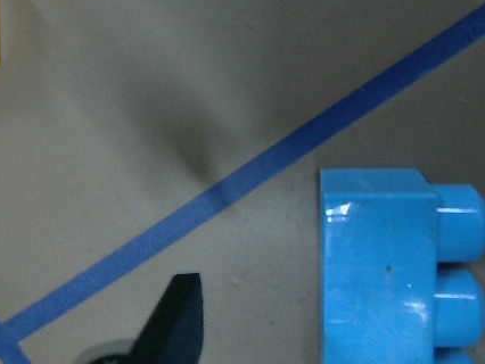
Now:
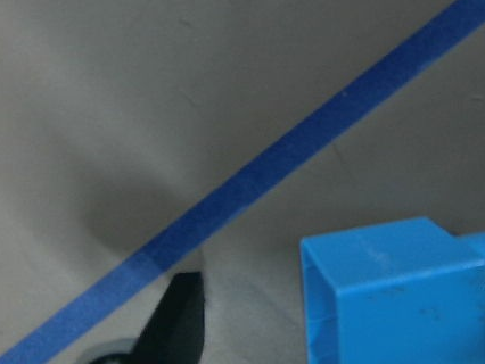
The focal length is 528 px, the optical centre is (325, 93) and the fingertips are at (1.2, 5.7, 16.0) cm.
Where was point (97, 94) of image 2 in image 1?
[180, 74]
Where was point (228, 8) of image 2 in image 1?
[282, 19]
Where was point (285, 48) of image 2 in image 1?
[321, 52]
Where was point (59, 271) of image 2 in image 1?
[140, 205]
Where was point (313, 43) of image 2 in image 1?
[342, 50]
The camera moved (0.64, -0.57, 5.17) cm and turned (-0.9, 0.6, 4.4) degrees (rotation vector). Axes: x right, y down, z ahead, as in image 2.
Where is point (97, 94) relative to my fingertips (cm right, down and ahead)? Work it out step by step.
In image 1: (180, 74)
Lens distortion: small
With the camera's turn undone = (180, 74) rotated by (0.9, -0.6, -4.4) degrees = (173, 77)
Shift in x = 173 - 97 = 76 px
Pixels from centre = 173 - 325 = -152 px
Depth = (focal length × move right - pixels from centre × move ahead) / shift = (528 × 0.64 - (-152) × 5.17) / 76 = (337.92 - (-785.84)) / 76 = 1123.76 / 76 = 14.8 cm
Right of the camera = (x - centre x) × depth / focal length = (97 - 325) × 14.8 / 528 = -6.4 cm
Down from the camera = (y - centre y) × depth / focal length = (94 - 93) × 14.8 / 528 = 0.0 cm
Offset = (right, down, depth) - fingertips = (-6.4, 0.0, 14.8) - (1.2, 5.7, 16.0) = (-7.6, -5.7, -1.2) cm
Between the fingers? no
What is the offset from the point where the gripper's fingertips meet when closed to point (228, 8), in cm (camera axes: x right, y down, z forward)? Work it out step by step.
In image 1: (282, 19)
Lens distortion: small
With the camera's turn undone = (282, 19) rotated by (0.9, -0.6, -4.4) degrees = (270, 14)
Shift in x = 270 - 228 = 42 px
Pixels from centre = 270 - 325 = -55 px
Depth = (focal length × move right - pixels from centre × move ahead) / shift = (528 × 0.64 - (-55) × 5.17) / 42 = (337.92 - (-284.35)) / 42 = 622.27 / 42 = 14.8 cm
Right of the camera = (x - centre x) × depth / focal length = (228 - 325) × 14.8 / 528 = -2.7 cm
Down from the camera = (y - centre y) × depth / focal length = (8 - 93) × 14.8 / 528 = -2.4 cm
Offset = (right, down, depth) - fingertips = (-2.7, -2.4, 14.8) - (1.2, 5.7, 16.0) = (-3.9, -8.1, -1.2) cm
Between the fingers? no
